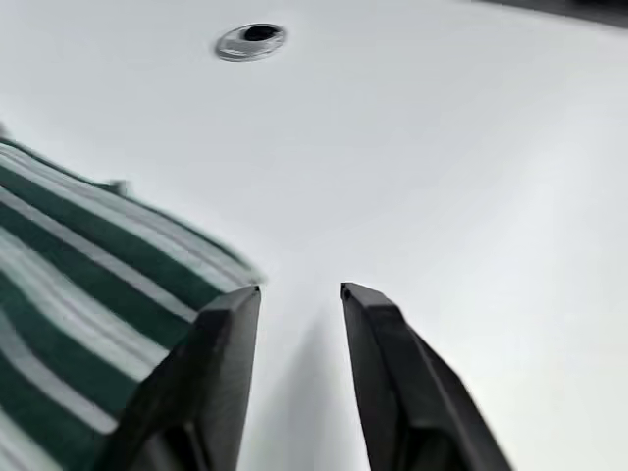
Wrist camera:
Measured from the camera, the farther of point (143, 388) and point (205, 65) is point (205, 65).
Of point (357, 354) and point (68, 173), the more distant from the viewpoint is point (68, 173).
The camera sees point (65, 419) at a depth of 111 millimetres.
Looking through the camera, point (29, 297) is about 137 millimetres away.
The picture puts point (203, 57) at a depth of 251 millimetres.
